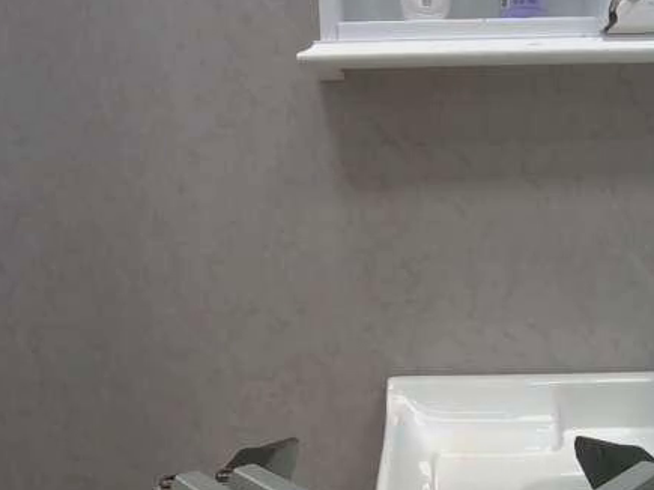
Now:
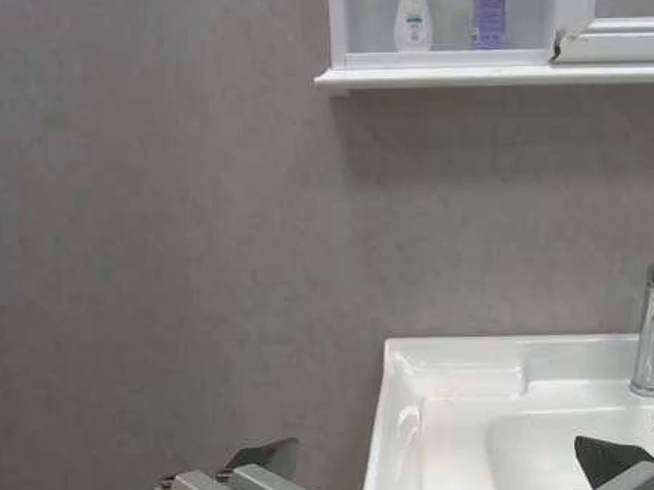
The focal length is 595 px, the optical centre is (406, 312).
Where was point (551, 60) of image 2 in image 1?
[604, 31]
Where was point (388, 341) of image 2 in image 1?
[392, 381]
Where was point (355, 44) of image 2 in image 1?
[350, 10]
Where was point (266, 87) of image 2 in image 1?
[241, 69]
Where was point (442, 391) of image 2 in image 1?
[458, 445]
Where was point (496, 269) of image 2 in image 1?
[524, 294]
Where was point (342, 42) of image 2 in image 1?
[333, 8]
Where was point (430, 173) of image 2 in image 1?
[444, 176]
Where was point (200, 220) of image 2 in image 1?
[162, 232]
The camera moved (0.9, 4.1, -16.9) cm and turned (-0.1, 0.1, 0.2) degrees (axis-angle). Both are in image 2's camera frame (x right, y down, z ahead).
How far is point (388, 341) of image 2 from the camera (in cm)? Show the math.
In image 1: (392, 381)
Lens distortion: small
With the camera's turn undone = (392, 381) rotated by (0.1, -0.1, -0.2) degrees = (391, 380)
Disparity in y = 380 − 341 = 39 px
Pixels from centre = 380 − 312 = 68 px
Depth = (focal length × move down − pixels from centre × move ahead) ÷ disparity = (595 × 4.1 − 68 × (-16.9)) ÷ 39 = (2439.5 − (-1149.2)) ÷ 39 = 3588.7 ÷ 39 = 92.0 cm
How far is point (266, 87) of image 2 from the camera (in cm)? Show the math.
In image 1: (241, 69)
Lens distortion: small
With the camera's turn undone = (241, 69) rotated by (0.1, -0.1, -0.2) degrees = (239, 68)
Disparity in x = 239 − 266 = -27 px
Pixels from centre = 239 − 406 = -167 px
Depth = (focal length × move right − pixels from centre × move ahead) ÷ disparity = (595 × 0.9 − (-167) × (-16.9)) ÷ (-27) = (535.5 − 2822.3) ÷ (-27) = -2286.8 ÷ (-27) = 84.7 cm
